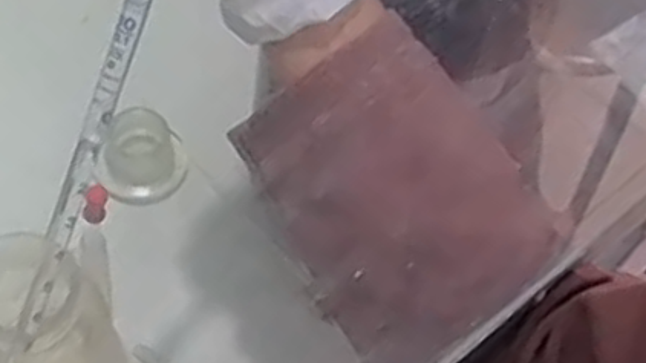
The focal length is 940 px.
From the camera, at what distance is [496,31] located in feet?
1.667

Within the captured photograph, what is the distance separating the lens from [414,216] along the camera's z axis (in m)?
0.402

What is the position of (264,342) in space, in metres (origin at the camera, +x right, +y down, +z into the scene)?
(-0.040, 0.109, 0.633)

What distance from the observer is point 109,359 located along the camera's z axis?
0.602 meters

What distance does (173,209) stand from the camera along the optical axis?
0.675m

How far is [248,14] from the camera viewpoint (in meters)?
0.386

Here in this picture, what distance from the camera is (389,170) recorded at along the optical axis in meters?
0.402

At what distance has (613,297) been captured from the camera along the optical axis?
14.69 inches

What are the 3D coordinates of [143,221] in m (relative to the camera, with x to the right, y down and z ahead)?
(-0.130, 0.029, 0.667)

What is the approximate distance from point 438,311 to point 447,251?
0.026 metres

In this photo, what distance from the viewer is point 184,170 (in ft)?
2.263

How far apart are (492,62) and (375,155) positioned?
0.142 meters

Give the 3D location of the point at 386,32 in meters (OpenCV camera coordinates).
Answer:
(0.026, -0.063, 0.410)

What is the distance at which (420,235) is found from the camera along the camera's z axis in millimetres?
401

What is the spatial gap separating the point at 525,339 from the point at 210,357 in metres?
0.278
